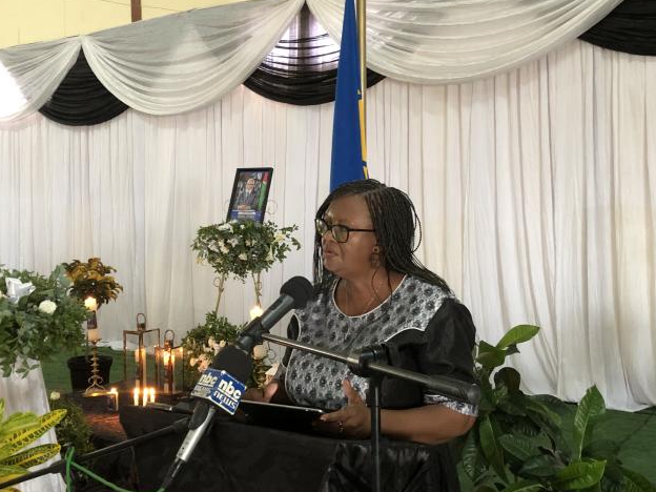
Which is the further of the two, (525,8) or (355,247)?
(525,8)

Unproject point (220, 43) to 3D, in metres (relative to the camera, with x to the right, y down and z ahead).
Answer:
(-0.97, -1.82, 7.30)

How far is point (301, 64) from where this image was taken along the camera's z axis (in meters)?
6.95

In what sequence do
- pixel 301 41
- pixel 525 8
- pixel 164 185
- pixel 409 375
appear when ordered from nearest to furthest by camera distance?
pixel 409 375, pixel 525 8, pixel 301 41, pixel 164 185

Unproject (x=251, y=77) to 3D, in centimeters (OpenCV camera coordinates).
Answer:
(-69, -153, 733)

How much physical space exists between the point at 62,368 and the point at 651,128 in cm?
533

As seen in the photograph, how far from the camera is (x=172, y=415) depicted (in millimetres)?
1803

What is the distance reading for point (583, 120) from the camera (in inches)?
222

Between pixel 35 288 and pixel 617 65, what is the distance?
13.6 ft

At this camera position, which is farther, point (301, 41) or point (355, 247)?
point (301, 41)

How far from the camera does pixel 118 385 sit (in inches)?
196

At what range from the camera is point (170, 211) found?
814cm

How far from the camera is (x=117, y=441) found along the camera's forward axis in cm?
393

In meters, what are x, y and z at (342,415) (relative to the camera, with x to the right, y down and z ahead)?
(0.03, 0.38, 1.82)

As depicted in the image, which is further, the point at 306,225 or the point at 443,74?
the point at 306,225

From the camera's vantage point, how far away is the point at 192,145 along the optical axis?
802cm

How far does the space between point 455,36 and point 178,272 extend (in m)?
3.79

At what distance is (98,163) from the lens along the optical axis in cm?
887

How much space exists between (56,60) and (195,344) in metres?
4.85

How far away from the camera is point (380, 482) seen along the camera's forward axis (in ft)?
4.88

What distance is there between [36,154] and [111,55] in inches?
78.4

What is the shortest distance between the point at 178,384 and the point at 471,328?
4074mm

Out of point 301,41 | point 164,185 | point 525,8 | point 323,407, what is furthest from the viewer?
point 164,185
